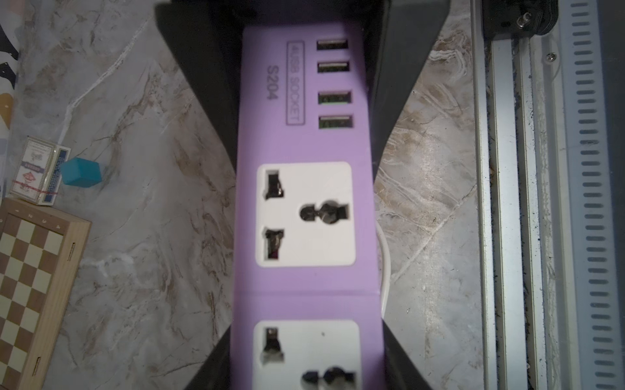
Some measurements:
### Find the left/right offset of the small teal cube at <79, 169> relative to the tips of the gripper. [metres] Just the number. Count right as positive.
-0.319

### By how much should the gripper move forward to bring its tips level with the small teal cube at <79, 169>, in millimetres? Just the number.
229

